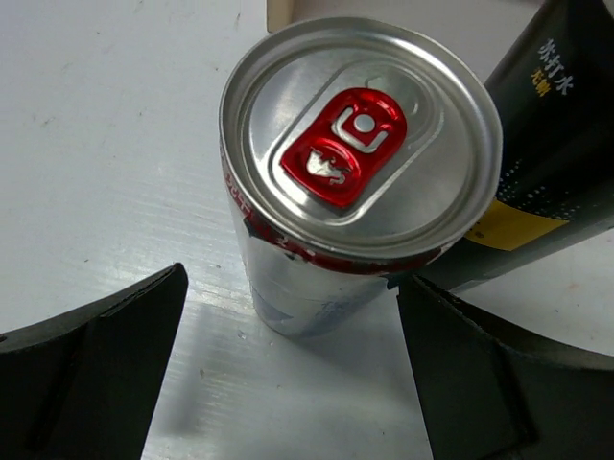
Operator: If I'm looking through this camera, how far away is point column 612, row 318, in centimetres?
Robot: 20.2
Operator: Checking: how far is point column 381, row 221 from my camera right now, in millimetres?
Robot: 62
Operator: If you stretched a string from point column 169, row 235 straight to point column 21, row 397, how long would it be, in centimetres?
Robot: 13.4
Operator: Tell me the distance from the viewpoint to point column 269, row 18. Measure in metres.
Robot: 0.241
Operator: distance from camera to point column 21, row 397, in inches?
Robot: 2.5
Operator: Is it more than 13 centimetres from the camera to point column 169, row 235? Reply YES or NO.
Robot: YES.
